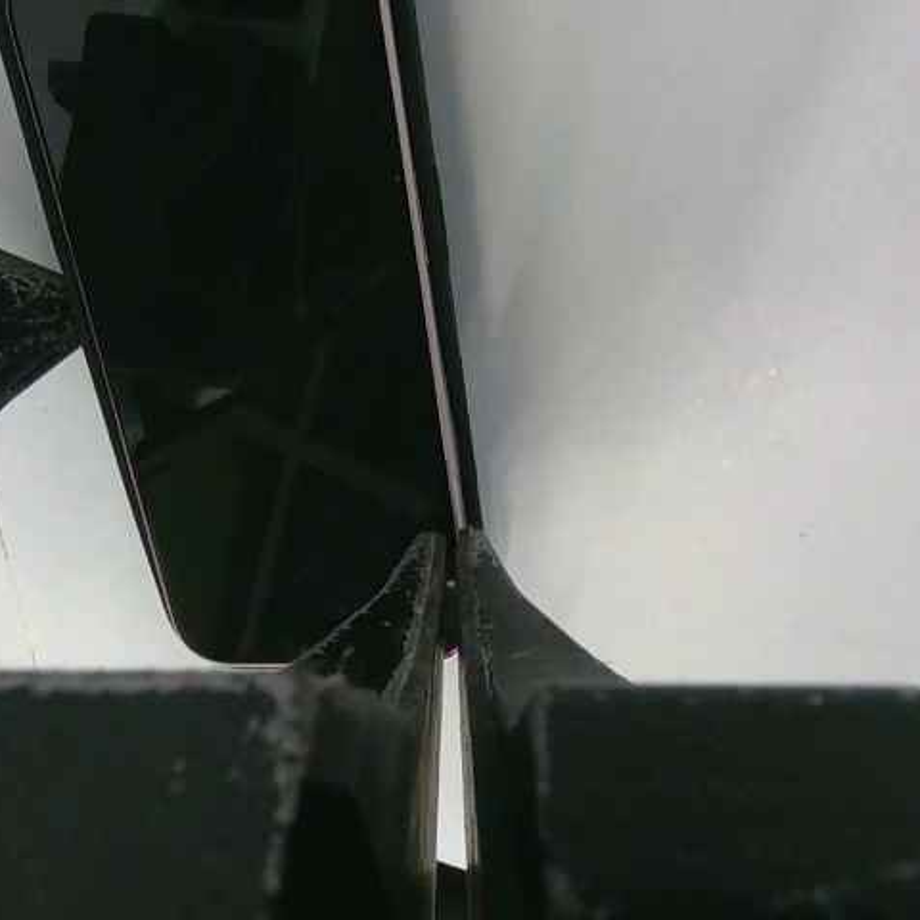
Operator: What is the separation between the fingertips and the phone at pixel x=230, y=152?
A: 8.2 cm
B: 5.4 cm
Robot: A
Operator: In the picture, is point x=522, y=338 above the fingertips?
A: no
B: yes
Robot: B
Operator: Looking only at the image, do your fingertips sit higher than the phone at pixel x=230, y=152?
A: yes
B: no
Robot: B
